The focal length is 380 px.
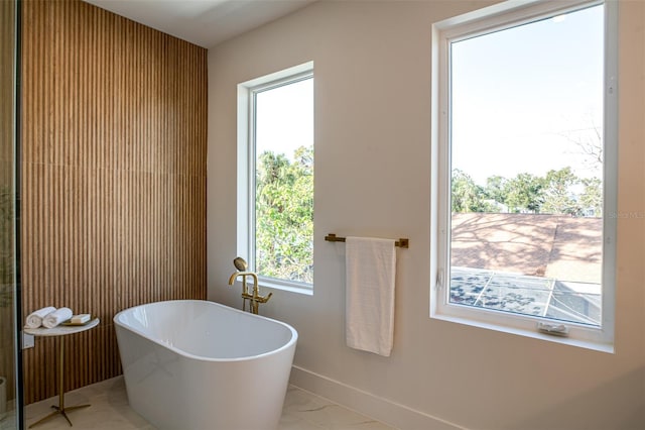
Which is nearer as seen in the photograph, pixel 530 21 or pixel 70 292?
pixel 530 21

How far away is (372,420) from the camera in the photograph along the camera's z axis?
7.70ft

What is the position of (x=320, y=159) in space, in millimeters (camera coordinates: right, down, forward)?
(-11, -385, 2639)

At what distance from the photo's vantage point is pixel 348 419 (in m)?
2.35

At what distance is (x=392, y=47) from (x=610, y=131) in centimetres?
123

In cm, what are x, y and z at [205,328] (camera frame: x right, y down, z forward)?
(-91, 88, 291)

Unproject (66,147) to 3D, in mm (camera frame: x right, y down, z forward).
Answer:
(-1798, -470, 2641)

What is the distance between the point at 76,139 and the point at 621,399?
11.5ft

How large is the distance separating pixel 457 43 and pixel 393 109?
51 centimetres

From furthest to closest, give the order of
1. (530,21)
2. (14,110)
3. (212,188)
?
(212,188) → (530,21) → (14,110)

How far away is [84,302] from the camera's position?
2734 mm

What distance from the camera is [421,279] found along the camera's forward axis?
2186 millimetres

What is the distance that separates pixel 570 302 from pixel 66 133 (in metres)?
3.27

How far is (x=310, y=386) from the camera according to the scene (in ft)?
8.81

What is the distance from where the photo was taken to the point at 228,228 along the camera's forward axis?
3.29 m

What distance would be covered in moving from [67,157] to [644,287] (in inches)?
134

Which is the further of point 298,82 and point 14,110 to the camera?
point 298,82

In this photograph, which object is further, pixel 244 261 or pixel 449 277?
pixel 244 261

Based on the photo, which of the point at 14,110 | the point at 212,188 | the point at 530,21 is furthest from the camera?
the point at 212,188

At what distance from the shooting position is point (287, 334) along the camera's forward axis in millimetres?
2340

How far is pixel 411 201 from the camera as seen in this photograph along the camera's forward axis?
222cm

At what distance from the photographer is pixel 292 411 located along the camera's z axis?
2.44 m

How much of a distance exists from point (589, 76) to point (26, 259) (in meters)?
3.42
